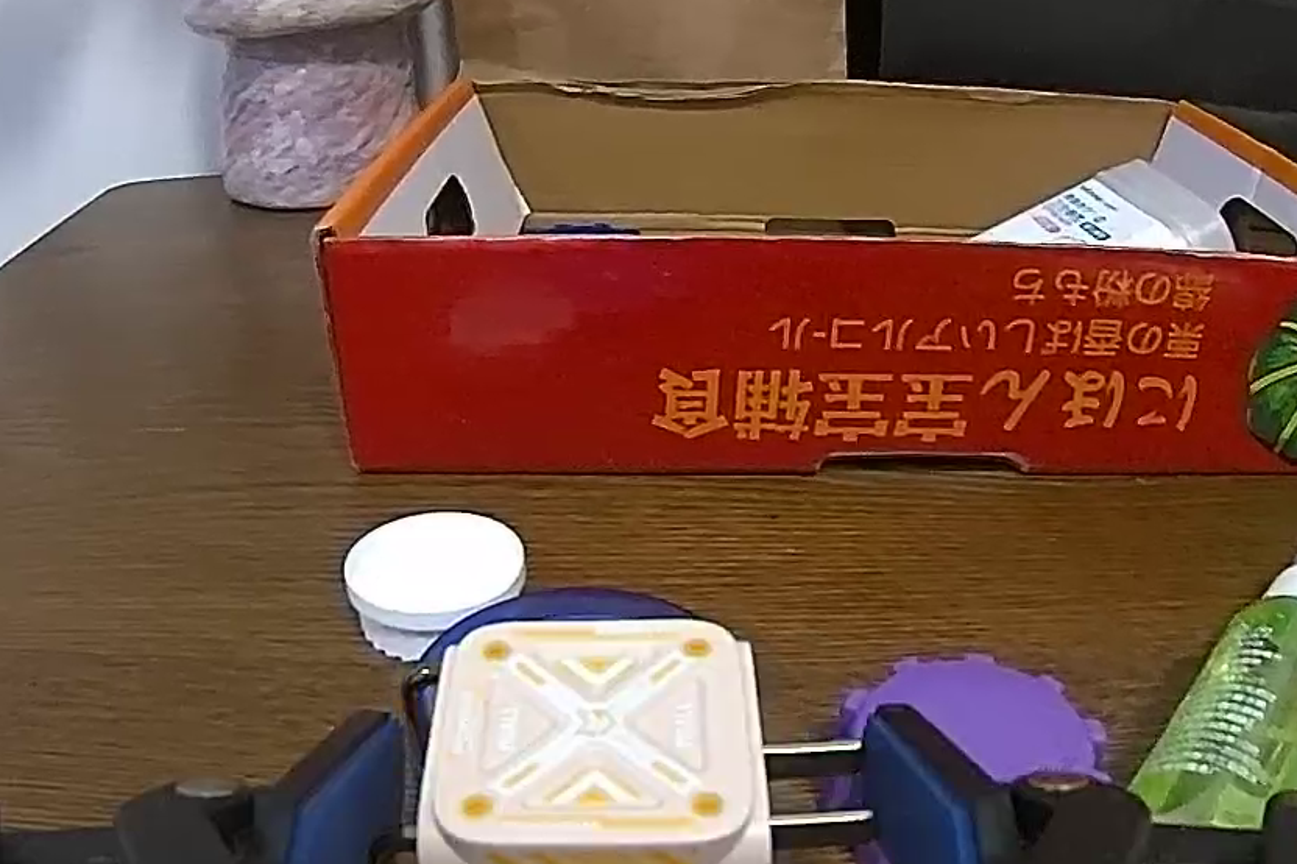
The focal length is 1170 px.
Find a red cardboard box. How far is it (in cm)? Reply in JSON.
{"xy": [777, 286], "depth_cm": 29.2}
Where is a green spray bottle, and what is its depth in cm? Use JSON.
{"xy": [1252, 729], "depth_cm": 17.9}
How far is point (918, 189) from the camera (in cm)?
50.6
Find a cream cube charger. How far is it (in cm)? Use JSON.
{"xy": [594, 800], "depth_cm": 12.9}
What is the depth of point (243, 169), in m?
0.565
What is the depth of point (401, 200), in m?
0.359
